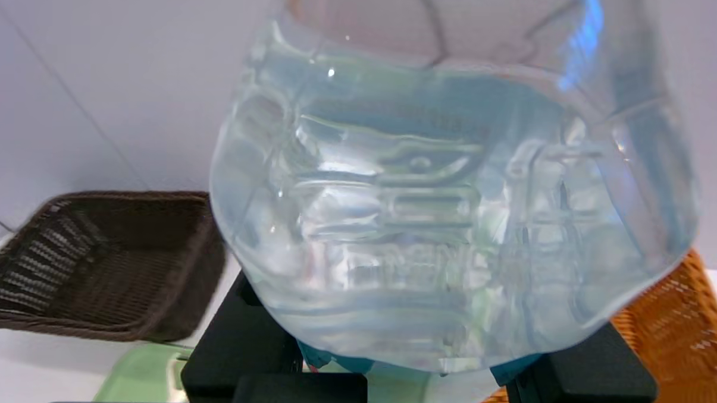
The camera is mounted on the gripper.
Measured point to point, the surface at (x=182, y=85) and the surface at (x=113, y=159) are 7.6 in apart.
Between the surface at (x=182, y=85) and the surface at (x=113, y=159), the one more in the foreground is the surface at (x=182, y=85).
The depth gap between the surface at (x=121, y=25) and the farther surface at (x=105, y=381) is 3.4 in.
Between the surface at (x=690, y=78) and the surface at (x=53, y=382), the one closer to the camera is the surface at (x=690, y=78).
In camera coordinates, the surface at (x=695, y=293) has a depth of 12.4 in.
